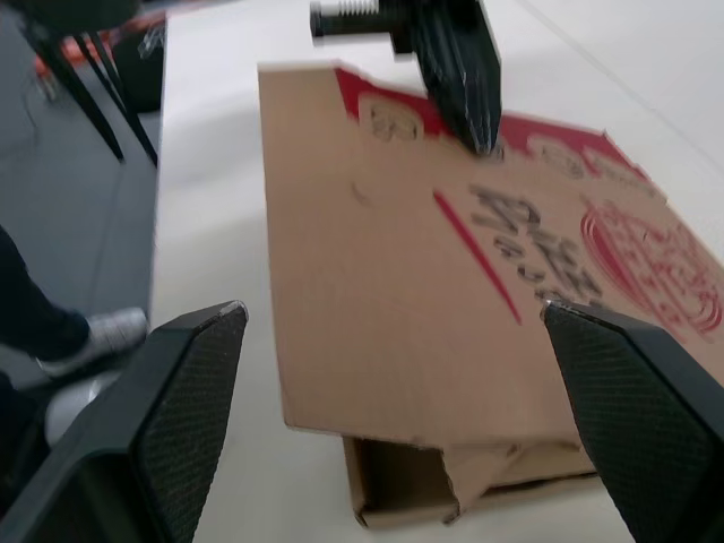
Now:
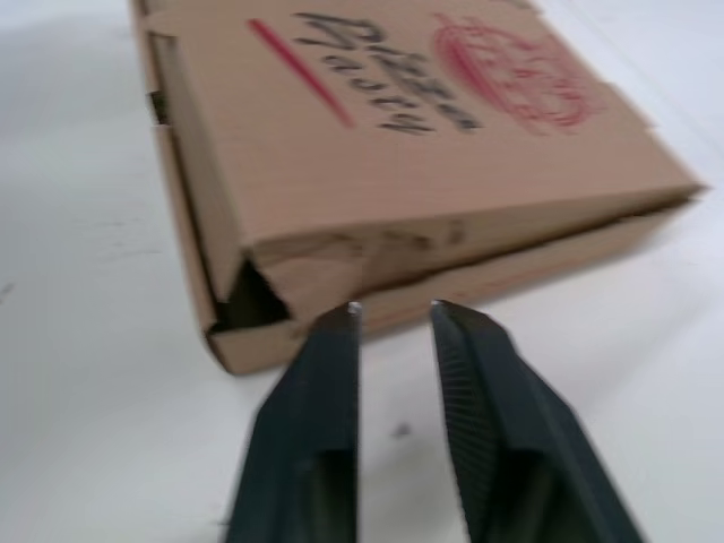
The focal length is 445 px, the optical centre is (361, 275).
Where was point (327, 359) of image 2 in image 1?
on the gripper
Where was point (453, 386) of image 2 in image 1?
on the gripper
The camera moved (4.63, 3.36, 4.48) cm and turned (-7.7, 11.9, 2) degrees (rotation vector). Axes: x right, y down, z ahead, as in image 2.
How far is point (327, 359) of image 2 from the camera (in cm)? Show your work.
Match in image 1: it moves with the camera, so can't triangulate
Estimated depth ≈ 7.3 cm
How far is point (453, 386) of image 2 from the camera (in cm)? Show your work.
Match in image 1: it moves with the camera, so can't triangulate
Estimated depth ≈ 8.1 cm
